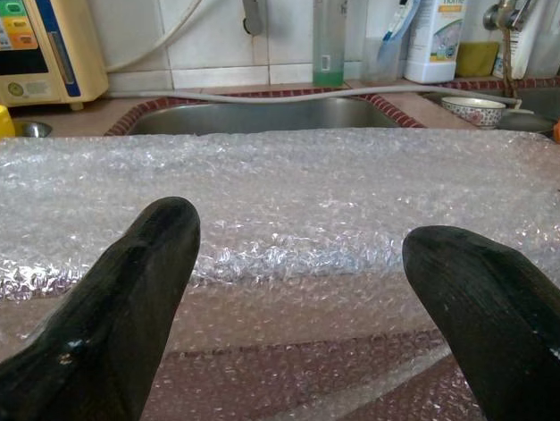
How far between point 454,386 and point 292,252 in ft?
0.706

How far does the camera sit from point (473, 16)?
2.290 ft

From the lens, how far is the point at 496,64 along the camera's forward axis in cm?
72.2

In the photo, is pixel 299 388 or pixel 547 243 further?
pixel 299 388

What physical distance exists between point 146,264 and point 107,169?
0.249 m

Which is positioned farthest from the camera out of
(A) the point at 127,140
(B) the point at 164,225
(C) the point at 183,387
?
(A) the point at 127,140

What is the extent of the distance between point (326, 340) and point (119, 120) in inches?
18.03

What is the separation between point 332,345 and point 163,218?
0.648 feet

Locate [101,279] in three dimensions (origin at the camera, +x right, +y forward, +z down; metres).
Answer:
(-0.033, 0.067, 0.013)

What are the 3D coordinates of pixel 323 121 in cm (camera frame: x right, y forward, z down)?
(8.1, 66.9, -16.7)

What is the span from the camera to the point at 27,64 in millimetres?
516

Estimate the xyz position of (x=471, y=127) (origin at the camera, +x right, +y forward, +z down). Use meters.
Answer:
(0.244, 0.455, -0.107)

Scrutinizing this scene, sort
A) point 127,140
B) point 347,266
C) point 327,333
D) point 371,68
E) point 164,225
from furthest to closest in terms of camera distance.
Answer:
point 371,68 → point 127,140 → point 327,333 → point 347,266 → point 164,225

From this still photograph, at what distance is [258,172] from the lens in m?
0.287

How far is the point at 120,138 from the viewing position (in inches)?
12.57

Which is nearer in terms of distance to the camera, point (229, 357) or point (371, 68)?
point (229, 357)

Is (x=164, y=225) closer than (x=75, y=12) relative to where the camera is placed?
Yes

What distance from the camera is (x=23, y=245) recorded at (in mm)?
228

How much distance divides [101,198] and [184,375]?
14.5 centimetres

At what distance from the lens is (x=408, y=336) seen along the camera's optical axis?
0.835 feet

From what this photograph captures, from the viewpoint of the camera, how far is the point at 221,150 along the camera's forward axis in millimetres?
310

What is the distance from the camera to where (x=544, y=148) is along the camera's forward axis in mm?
329

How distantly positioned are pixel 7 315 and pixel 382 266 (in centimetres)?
23.9
